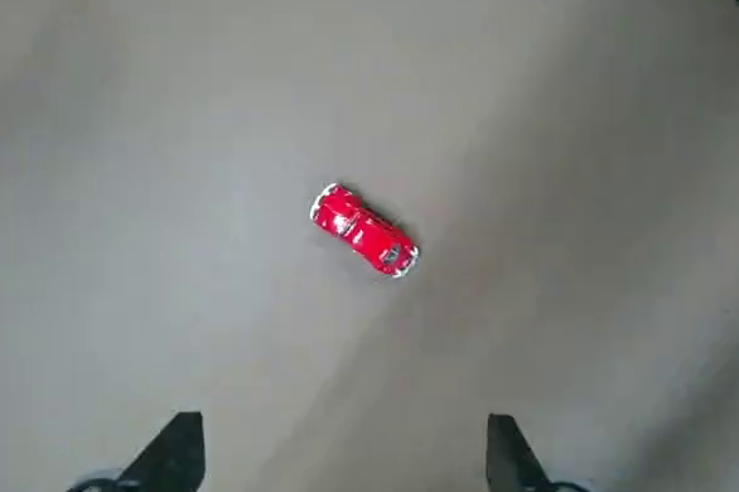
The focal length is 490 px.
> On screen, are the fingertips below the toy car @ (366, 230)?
Yes.
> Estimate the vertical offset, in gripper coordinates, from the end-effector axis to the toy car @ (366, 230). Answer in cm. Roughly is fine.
The gripper should go 4 centimetres up.
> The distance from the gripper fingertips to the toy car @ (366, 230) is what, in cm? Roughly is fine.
That's about 33 centimetres.
